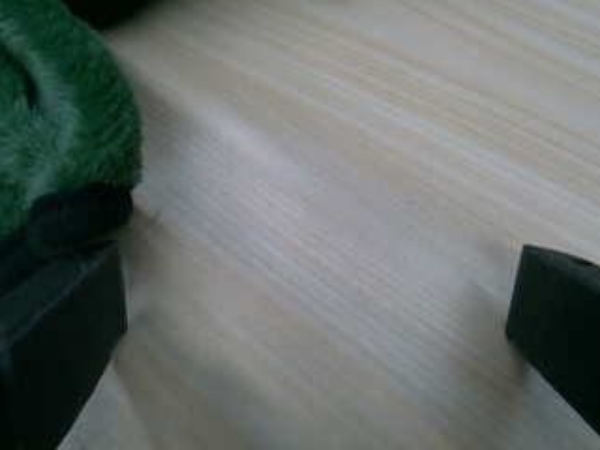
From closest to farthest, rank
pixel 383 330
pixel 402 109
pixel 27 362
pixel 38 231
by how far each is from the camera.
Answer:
pixel 27 362, pixel 38 231, pixel 383 330, pixel 402 109

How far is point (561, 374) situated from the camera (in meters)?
0.076

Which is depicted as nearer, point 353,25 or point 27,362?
point 27,362

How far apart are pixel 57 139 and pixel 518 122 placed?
0.128 meters

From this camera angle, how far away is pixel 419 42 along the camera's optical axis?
14.3 cm

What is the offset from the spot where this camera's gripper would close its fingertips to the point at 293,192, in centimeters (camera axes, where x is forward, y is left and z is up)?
(0.3, 0.4, 1.8)

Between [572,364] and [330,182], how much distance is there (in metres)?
0.069

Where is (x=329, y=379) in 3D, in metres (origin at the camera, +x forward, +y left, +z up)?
(0.095, -0.007, -0.036)

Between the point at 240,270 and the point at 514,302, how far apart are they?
0.063 metres

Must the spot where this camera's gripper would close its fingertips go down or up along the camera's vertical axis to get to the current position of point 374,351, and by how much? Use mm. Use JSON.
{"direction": "down", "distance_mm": 22}

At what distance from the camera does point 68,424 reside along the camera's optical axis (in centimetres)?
6.3

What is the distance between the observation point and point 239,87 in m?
0.131

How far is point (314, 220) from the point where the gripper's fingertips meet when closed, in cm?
1.0

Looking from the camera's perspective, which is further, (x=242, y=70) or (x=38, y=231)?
(x=242, y=70)

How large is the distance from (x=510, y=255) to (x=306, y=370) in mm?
62

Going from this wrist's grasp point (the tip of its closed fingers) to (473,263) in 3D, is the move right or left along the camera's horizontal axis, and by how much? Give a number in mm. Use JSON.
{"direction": "right", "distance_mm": 43}

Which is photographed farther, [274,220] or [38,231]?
[274,220]

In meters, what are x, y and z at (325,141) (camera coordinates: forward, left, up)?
(0.124, -0.007, 0.025)

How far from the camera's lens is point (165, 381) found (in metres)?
0.093

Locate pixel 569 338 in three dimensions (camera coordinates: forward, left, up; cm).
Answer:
(7.4, -4.7, -2.0)

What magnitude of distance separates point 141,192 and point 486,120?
10.7cm

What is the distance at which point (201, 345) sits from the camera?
9.6cm

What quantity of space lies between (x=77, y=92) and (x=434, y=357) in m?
0.099

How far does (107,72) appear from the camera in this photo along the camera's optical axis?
87 mm

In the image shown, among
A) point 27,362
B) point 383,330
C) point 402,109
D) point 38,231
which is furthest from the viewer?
point 402,109

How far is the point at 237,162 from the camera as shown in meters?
0.119

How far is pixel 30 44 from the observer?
0.080 m
